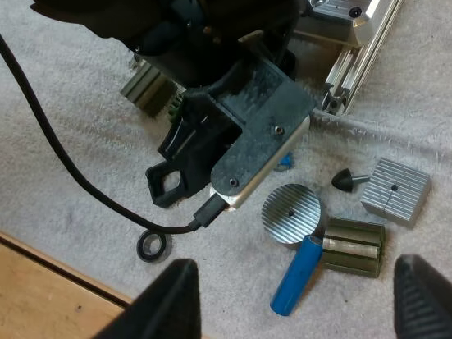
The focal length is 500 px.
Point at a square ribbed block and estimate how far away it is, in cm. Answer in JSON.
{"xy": [396, 190], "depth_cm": 37.3}
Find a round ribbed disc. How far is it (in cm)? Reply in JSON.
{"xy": [290, 215], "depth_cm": 39.0}
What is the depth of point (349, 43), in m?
0.430
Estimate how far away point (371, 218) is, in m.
0.396
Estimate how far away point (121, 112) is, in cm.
51.2
